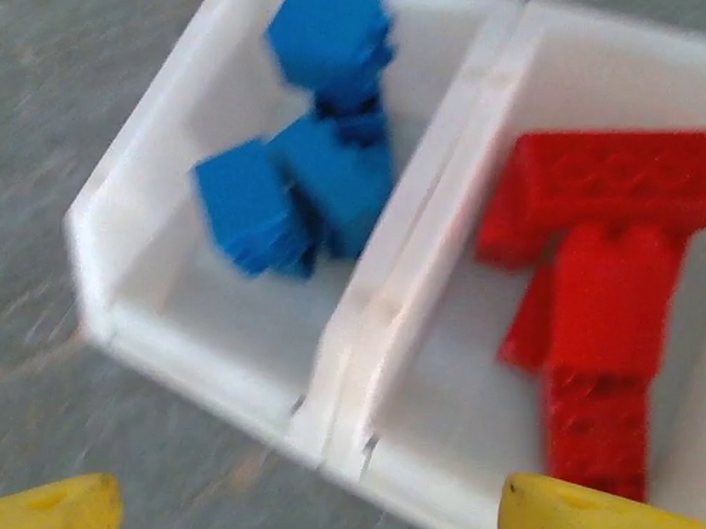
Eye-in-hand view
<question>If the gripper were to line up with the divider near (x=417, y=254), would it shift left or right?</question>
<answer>right</answer>
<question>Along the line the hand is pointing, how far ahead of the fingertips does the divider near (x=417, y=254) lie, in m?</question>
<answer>0.094</answer>
